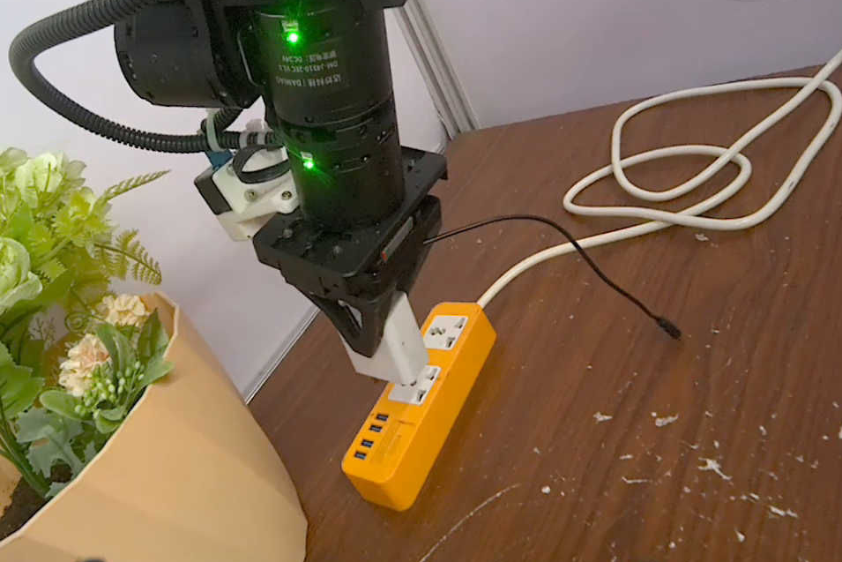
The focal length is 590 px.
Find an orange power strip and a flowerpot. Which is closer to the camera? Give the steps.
Orange power strip: pixel (391, 451), depth ≈ 40.4 cm
Flowerpot: pixel (180, 506), depth ≈ 31.6 cm
Depths: 31.6 < 40.4
Closer: flowerpot
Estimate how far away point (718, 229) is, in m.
0.441
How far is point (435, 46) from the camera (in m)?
0.773
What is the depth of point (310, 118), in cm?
25.1
